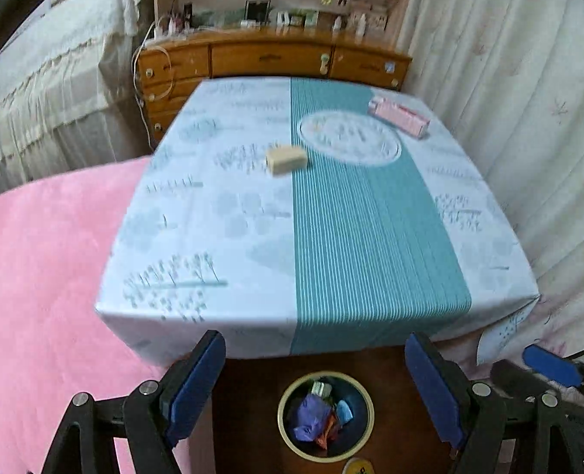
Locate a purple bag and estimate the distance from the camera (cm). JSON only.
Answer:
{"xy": [309, 413], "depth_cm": 57.4}

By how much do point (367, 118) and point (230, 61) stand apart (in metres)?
0.729

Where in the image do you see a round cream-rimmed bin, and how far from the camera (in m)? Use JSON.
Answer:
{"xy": [280, 417], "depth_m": 0.521}

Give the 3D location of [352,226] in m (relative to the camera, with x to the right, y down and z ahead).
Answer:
(0.078, -0.014, 0.340)

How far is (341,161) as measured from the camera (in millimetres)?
425

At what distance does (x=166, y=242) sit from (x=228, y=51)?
3.140ft

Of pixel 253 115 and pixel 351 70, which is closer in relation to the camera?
pixel 253 115

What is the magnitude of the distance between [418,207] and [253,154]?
27.5 centimetres

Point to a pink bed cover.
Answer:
(33,275)

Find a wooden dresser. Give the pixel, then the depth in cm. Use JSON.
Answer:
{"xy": [270, 59], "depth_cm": 91.6}

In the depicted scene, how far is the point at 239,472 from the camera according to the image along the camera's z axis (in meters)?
0.578

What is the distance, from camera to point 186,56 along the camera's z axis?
849 mm

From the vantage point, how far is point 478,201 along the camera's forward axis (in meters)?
0.411

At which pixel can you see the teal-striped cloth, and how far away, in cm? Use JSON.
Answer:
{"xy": [356, 240], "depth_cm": 32.8}

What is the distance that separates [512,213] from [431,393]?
69.1 centimetres

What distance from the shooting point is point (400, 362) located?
0.845 m

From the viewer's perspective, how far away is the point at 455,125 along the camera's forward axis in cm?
70.4

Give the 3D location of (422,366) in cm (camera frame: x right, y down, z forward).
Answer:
(5.0, 4.9, 8.5)

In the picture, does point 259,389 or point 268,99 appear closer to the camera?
point 268,99

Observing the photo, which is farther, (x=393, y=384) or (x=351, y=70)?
(x=351, y=70)

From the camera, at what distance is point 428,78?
809mm

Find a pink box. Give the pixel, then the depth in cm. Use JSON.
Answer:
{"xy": [400, 117], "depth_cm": 50.5}

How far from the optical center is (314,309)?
269 millimetres
